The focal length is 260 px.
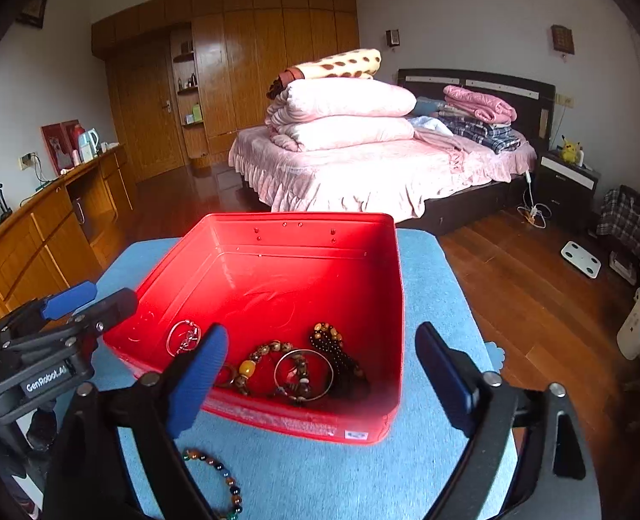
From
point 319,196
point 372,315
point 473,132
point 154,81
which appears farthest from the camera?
point 154,81

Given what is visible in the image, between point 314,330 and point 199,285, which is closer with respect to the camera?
point 314,330

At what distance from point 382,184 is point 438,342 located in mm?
930

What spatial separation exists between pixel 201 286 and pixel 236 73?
330.0 centimetres

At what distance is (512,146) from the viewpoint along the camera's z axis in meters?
1.194

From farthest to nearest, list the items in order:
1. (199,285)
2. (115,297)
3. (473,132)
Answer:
(473,132), (199,285), (115,297)

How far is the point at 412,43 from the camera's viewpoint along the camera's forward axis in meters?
2.089

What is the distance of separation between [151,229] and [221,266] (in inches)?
73.90

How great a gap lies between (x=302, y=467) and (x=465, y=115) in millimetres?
1780

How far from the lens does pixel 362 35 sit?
265.9 cm

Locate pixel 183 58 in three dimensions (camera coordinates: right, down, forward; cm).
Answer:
(-174.6, -255.8, 222.0)

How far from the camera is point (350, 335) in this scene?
243 millimetres

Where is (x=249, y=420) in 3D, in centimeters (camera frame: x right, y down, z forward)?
(-5.3, 12.2, 16.5)

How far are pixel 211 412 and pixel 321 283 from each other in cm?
18.8

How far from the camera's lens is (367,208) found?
93.5cm

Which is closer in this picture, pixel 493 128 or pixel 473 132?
pixel 493 128

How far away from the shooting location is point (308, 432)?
0.153 meters

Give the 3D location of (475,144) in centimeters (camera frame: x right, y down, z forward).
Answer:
(89.0, -65.8, 119.3)

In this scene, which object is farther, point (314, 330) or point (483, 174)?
point (483, 174)

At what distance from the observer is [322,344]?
0.226 m

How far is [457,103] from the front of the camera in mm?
1265

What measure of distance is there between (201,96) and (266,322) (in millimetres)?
3320

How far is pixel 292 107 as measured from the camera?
2.994 feet
